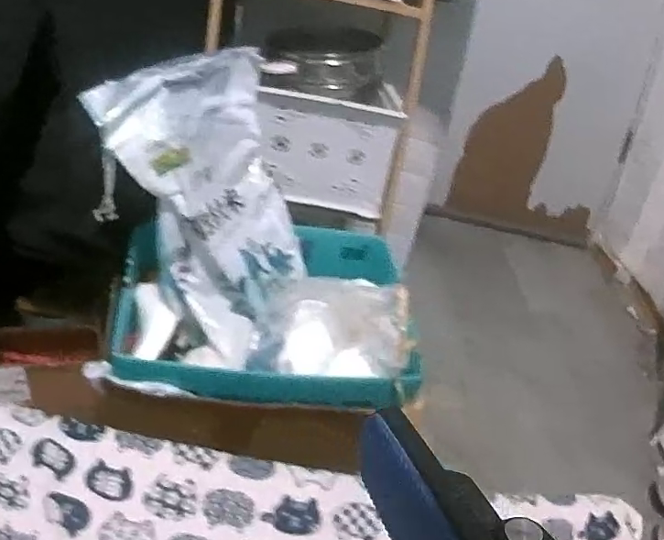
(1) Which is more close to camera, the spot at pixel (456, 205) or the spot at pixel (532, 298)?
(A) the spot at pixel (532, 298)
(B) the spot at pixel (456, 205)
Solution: (A) the spot at pixel (532, 298)
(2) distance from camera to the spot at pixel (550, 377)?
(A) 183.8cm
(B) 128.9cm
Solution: (B) 128.9cm
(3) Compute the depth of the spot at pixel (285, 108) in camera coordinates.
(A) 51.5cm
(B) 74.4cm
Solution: (B) 74.4cm
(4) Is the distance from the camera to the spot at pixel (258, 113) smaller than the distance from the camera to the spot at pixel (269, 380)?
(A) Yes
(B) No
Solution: (B) No
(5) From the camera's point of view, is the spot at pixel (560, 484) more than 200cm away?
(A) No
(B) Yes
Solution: (A) No
